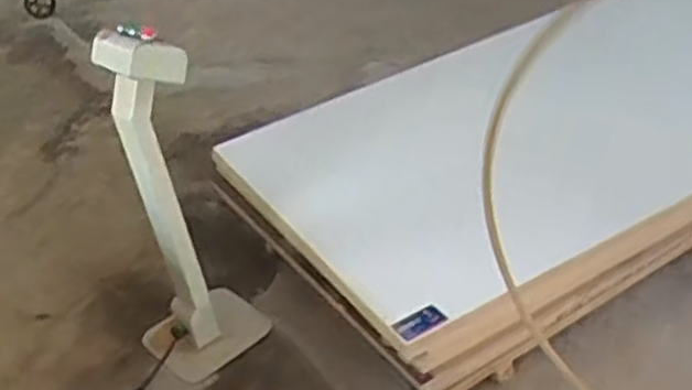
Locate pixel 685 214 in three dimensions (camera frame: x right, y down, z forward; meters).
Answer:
(0.993, 0.057, 2.331)

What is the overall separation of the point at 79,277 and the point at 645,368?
1716mm

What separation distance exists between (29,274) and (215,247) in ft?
1.941

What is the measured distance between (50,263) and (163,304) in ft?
1.582

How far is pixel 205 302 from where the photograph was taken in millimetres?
2017

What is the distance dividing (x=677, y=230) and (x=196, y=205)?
142.5 centimetres

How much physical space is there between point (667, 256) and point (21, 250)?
2.022 metres

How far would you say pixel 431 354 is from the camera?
5.906 ft

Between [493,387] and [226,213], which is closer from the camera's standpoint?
[493,387]

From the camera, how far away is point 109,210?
2620 millimetres

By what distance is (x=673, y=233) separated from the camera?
223.4 centimetres

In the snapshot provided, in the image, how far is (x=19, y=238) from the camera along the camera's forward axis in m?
2.637

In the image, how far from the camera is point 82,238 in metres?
2.535

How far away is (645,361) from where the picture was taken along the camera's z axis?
212.3 cm

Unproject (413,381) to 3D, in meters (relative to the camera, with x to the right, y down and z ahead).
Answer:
(0.155, 0.428, 1.805)

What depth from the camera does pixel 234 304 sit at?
6.999ft

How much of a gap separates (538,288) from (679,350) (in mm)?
501

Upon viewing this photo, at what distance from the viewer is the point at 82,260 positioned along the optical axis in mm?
2531

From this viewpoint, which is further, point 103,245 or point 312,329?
point 103,245

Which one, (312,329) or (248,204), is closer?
(312,329)

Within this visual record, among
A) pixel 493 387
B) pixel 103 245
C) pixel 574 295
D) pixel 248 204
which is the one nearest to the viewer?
pixel 493 387

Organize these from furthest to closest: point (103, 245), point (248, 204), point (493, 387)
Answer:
1. point (103, 245)
2. point (248, 204)
3. point (493, 387)

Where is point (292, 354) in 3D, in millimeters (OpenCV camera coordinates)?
(-139, 412, 2029)
